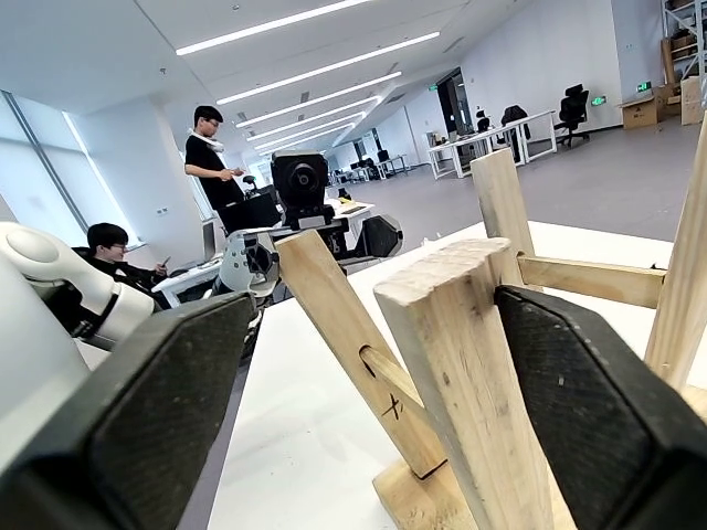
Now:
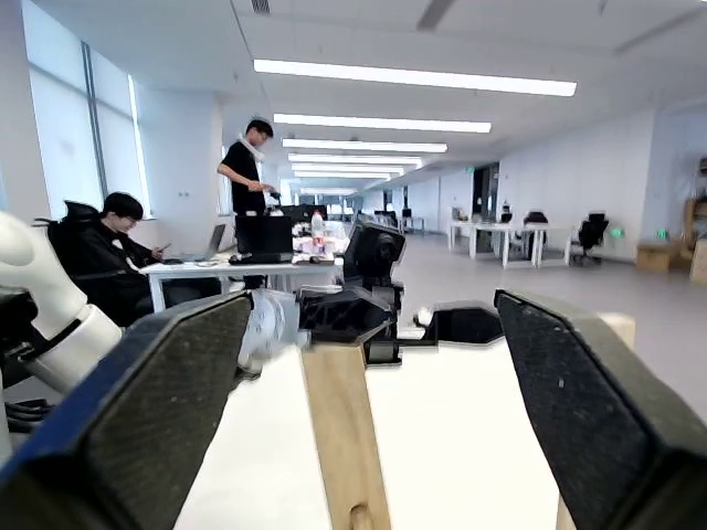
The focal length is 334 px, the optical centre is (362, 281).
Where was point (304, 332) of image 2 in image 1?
moved
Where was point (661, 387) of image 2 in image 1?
on the gripper
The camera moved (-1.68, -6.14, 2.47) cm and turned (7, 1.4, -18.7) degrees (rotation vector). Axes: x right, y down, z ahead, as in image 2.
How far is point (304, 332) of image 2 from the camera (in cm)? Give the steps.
In image 1: it moved, so can't triangulate
Depth ≈ 20.5 cm
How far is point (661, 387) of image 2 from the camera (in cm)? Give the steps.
In image 1: it moves with the camera, so can't triangulate
Depth ≈ 5.3 cm
